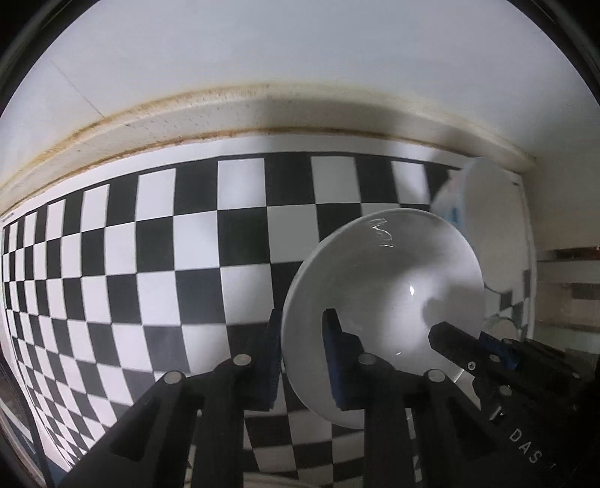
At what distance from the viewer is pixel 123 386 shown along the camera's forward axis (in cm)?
15.5

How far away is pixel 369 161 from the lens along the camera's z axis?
8.37 inches

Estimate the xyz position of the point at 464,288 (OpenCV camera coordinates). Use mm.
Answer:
(109, 22, 124)

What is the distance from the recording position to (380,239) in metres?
0.132

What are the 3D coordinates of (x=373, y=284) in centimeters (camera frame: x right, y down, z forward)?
(4.8, 1.9, 14.6)

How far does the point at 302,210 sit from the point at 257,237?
4.5cm

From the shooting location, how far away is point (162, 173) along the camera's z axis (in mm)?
180

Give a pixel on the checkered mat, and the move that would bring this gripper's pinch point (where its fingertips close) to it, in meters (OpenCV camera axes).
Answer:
(150, 263), offset (-0.135, -0.028, 0.043)

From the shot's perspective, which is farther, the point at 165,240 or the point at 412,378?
the point at 165,240

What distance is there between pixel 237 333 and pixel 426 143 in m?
0.296

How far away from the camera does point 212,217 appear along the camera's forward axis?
0.607 feet

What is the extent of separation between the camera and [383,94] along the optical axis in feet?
0.582

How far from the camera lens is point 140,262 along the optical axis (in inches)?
6.77

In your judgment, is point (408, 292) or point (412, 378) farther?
point (408, 292)

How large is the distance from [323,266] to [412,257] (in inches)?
2.39

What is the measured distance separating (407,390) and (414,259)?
0.095m

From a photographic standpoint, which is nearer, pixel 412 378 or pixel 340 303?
pixel 412 378

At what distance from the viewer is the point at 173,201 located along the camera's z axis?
0.591 ft
